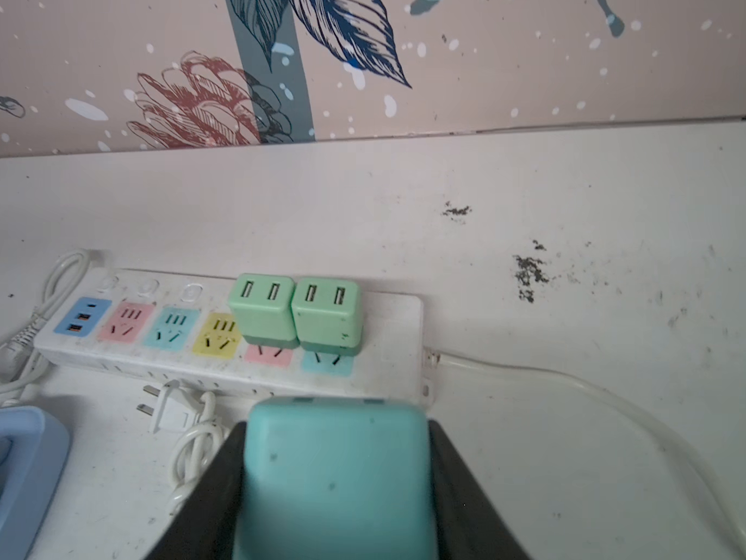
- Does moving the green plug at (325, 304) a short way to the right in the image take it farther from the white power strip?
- yes
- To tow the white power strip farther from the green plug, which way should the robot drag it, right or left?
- left
